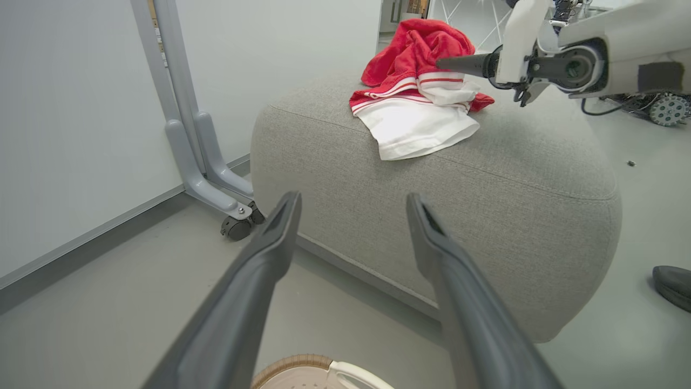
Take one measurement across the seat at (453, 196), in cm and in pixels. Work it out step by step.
Actual size ≈ 52.2 cm
Edge pixels: (251, 145), (619, 238)
Size in pixels = √((619 − 251)² + (238 − 145)²) = 380 px
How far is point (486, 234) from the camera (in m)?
0.303
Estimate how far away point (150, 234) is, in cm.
60.0
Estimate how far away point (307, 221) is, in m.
0.452
